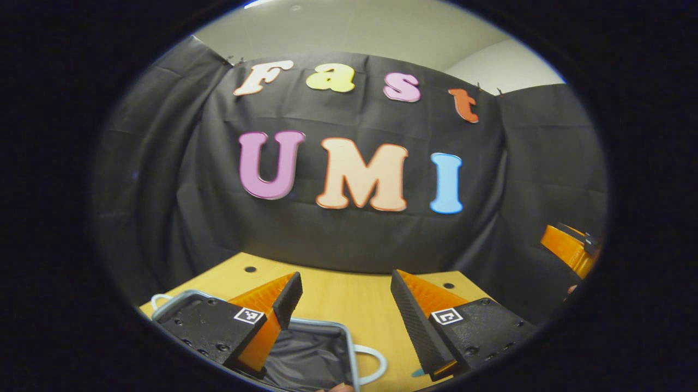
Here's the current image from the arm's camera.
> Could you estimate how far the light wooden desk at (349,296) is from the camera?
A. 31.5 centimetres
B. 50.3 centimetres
B.
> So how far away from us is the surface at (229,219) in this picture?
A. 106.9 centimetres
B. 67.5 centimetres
B.
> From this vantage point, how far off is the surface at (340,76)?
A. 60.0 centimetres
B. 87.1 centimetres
A.
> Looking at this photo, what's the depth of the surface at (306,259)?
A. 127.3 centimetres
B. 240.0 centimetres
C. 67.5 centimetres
C.
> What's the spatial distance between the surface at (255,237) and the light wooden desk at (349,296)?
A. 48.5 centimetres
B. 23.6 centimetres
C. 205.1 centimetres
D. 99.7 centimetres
A.
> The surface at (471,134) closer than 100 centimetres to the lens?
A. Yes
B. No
A.
